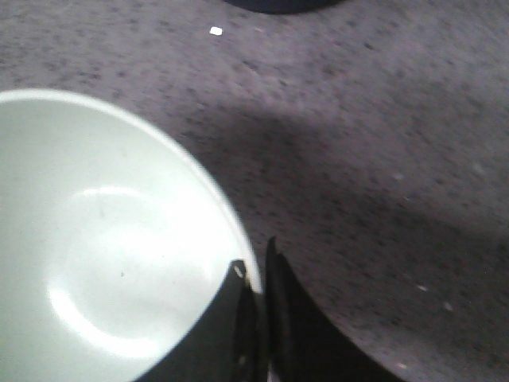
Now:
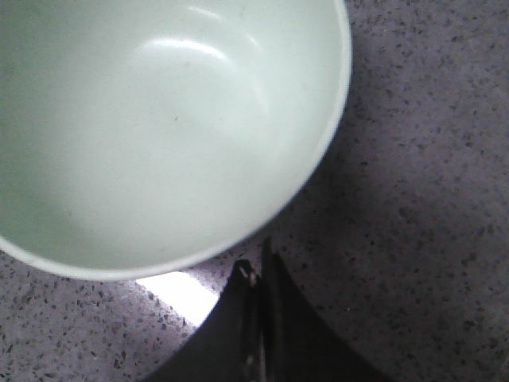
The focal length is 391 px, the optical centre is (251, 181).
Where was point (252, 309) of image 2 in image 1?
on the gripper
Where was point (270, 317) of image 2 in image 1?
on the gripper
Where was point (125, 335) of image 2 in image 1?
out of view
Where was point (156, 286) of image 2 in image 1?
out of view
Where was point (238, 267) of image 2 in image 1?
on the gripper
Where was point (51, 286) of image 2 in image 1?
out of view
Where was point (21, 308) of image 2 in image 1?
out of view
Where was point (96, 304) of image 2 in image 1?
out of view
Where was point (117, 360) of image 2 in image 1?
out of view
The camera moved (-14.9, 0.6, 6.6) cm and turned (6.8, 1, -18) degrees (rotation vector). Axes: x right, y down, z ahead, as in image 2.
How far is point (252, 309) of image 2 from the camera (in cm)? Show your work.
Match in image 1: it moves with the camera, so can't triangulate
Depth by eye ≈ 8.6 cm
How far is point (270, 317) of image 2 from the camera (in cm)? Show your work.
Match in image 1: it moves with the camera, so can't triangulate
Depth by eye ≈ 8.4 cm
